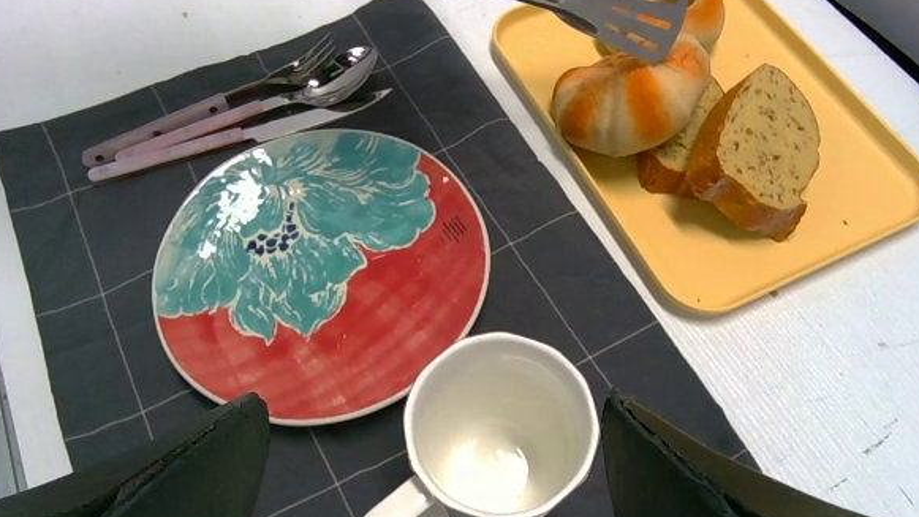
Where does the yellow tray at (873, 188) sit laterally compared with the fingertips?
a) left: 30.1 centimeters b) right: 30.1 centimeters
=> b
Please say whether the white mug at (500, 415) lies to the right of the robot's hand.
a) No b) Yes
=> b
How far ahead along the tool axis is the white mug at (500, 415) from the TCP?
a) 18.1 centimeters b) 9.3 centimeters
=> b
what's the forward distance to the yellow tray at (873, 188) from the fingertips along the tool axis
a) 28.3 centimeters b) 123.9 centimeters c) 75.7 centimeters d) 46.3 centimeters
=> a
